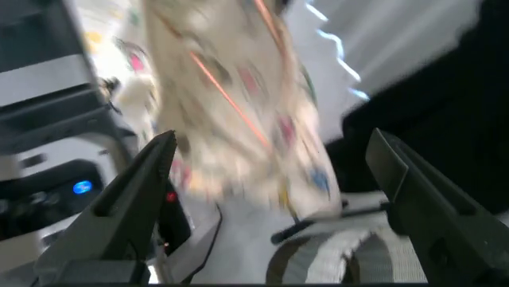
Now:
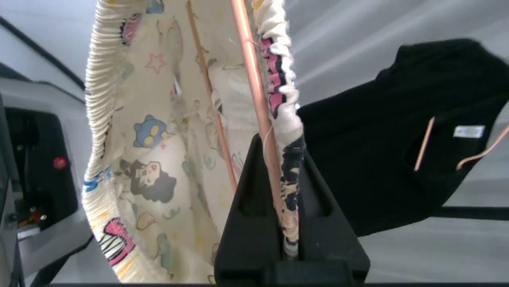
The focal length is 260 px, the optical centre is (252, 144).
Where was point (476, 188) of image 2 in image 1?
out of view
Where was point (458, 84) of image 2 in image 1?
out of view
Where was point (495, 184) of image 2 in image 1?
out of view
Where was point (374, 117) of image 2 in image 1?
[467, 88]
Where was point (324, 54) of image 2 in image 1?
[386, 37]
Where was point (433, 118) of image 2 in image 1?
out of view
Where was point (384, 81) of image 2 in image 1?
[470, 45]
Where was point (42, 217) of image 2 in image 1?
[166, 244]
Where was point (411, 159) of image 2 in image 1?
out of view
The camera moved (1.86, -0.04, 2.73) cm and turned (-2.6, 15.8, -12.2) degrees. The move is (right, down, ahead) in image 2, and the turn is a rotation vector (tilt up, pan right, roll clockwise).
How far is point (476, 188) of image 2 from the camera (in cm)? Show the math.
Same point in image 1: out of view, so can't triangulate
Estimated depth ≈ 89.9 cm
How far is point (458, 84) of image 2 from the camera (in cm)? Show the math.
Same point in image 1: out of view, so can't triangulate
Estimated depth ≈ 50.5 cm
